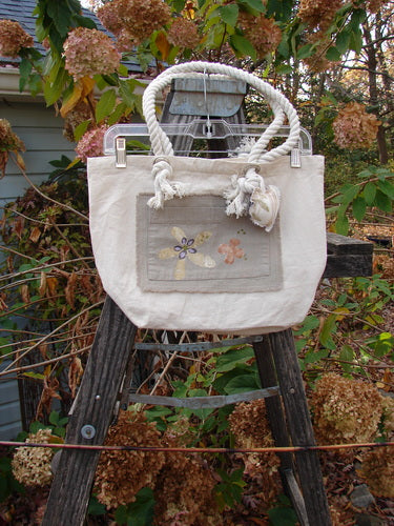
Operator: From where this photo was taken, how far away is the weathered wood plank near (348, 257)? I need it in inches.
Robot: 43.8 in
Operator: From where this photo was taken, how far away is the bag handle loop near (244, 185)? I need it in inches.
Robot: 40.2 in
Operator: From where this photo was taken, how far away is pixel (135, 253)? I need it in inches.
Robot: 41.3 in
Operator: From where this photo was taken, how far away is the rope knot near (253, 198)? I need it in inches.
Robot: 39.9 in
Operator: From where this photo was taken, how far away is the fabric patch pocket near (204, 248)? I need it in inches.
Robot: 41.7 in
Operator: From where this photo was taken, how far away is the canvas tote bag near (210, 226)? I need it in inches.
Robot: 41.8 in
